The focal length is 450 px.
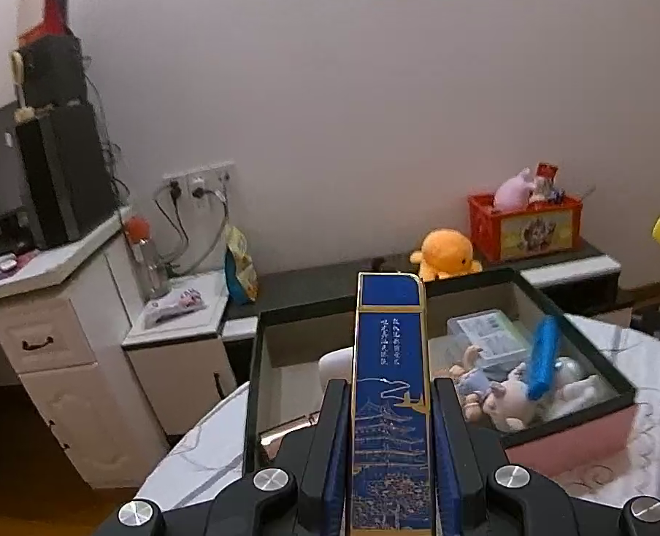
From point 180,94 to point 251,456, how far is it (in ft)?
4.165

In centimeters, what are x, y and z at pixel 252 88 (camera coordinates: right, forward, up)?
(-24.8, 129.2, 54.7)

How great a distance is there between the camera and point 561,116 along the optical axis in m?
1.346

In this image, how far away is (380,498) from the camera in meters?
0.091

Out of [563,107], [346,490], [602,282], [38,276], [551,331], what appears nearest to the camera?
[346,490]

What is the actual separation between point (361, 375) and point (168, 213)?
4.657 ft

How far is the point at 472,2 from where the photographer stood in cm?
120.0

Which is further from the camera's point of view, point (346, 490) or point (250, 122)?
point (250, 122)

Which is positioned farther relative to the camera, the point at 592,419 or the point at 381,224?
the point at 381,224

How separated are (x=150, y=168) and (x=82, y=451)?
90.5cm

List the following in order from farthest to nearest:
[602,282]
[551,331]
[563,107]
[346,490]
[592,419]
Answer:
1. [563,107]
2. [602,282]
3. [551,331]
4. [592,419]
5. [346,490]

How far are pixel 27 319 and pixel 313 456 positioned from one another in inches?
45.28

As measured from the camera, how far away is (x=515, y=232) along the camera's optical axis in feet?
4.161

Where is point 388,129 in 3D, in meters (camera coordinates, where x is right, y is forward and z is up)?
(0.175, 1.357, 0.435)

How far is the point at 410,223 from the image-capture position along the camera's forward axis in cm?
147.5

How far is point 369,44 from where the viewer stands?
1.253m

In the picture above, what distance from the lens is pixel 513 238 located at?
1274mm

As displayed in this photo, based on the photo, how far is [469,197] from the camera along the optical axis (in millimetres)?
1422

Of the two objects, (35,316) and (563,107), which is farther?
(563,107)

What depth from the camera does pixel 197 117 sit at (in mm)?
1316

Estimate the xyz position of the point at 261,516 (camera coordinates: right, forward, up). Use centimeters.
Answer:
(-1.3, 7.2, -4.4)

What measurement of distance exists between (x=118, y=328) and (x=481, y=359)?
109.4 centimetres

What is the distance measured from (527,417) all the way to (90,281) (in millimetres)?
1092
